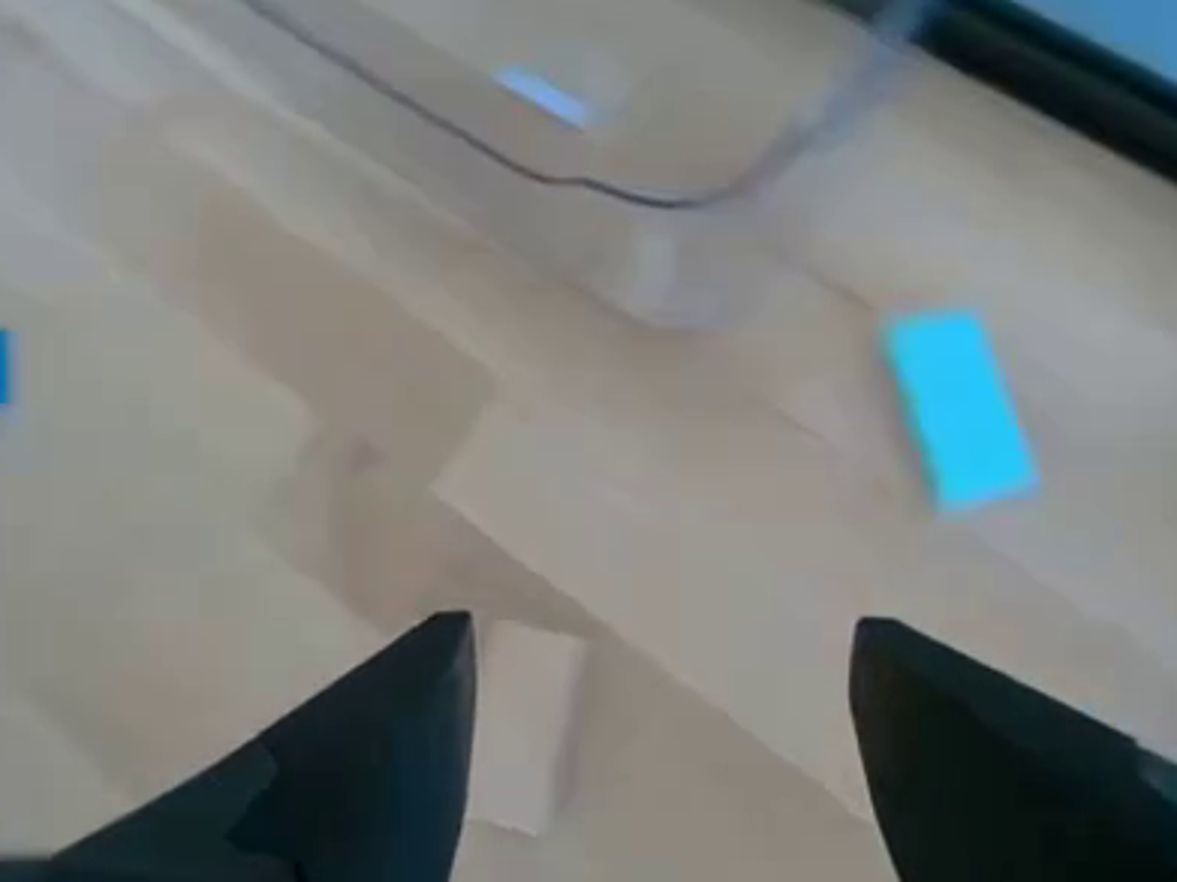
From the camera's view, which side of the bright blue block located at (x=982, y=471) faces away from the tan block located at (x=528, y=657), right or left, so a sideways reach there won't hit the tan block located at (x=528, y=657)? Right.
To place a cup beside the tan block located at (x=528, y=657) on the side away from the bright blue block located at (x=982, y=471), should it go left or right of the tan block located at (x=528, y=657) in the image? Left.
